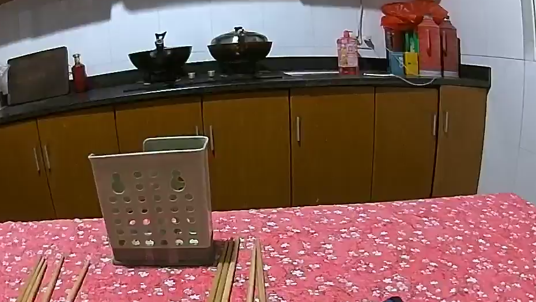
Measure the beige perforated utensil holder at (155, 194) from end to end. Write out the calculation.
True span ≈ 15.5 cm
Endpoints: (147, 138), (154, 265)
Apparent span = √((154 − 147)² + (265 − 138)²) = 127 px
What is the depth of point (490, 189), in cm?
160.0
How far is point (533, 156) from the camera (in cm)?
124.7
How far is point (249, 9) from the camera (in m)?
1.817
